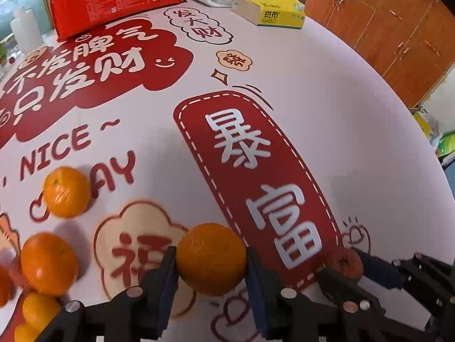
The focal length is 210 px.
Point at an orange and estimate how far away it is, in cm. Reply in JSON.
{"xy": [210, 252], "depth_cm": 10.0}
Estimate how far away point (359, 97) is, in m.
0.257
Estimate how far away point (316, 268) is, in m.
0.153
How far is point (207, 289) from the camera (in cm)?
10.2
